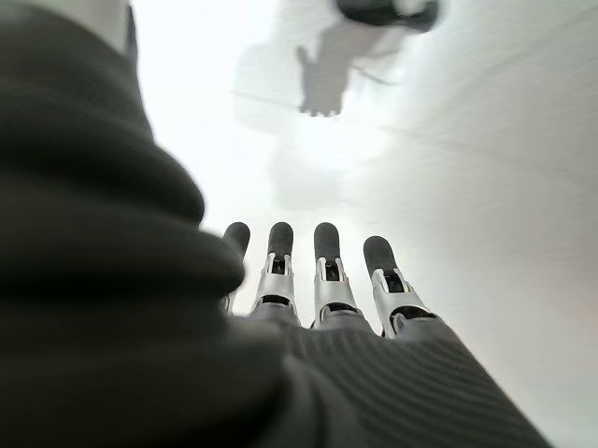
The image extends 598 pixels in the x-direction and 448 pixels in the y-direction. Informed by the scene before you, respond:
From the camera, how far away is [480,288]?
1.935 feet

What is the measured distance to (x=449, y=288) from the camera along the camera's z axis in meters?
0.607

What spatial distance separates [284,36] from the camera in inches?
20.10

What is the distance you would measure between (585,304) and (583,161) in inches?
11.98

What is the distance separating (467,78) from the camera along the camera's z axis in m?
0.466

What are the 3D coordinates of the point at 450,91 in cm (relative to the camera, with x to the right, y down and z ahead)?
(30.2, -23.3, 47.9)

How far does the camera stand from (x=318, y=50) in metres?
0.507

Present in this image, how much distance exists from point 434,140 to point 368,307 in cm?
38.6

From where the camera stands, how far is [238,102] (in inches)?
22.26

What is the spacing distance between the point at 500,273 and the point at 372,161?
0.352 m

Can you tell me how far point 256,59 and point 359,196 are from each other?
0.337 m

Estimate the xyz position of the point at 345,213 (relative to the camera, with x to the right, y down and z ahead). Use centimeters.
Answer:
(15.0, -2.7, 59.8)

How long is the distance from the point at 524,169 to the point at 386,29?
1.142 feet

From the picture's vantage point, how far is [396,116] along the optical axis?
51.3 centimetres

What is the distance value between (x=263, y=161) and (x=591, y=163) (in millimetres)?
589

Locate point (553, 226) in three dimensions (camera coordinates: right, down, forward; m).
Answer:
(0.522, 0.001, 0.516)

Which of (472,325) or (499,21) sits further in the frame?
(472,325)

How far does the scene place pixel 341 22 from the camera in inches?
19.04

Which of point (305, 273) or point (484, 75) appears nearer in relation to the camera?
point (484, 75)

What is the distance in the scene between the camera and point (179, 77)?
1.867 feet
